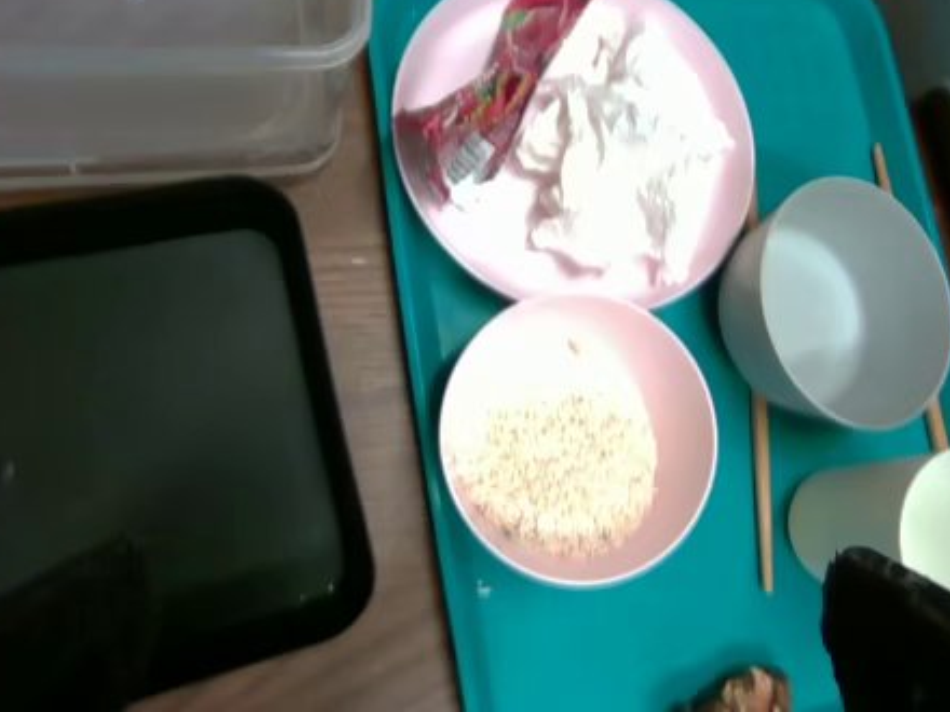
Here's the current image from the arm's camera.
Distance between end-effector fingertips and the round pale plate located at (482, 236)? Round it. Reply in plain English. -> Straight-line range from the fingertips to the round pale plate located at (482, 236): 25 centimetres.
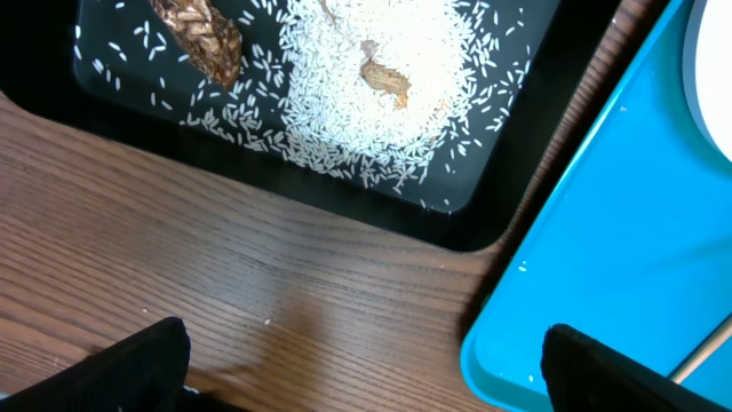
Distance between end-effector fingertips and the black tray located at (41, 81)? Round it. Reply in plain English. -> Straight-line range from the fingertips to the black tray located at (41, 81): 21 centimetres.
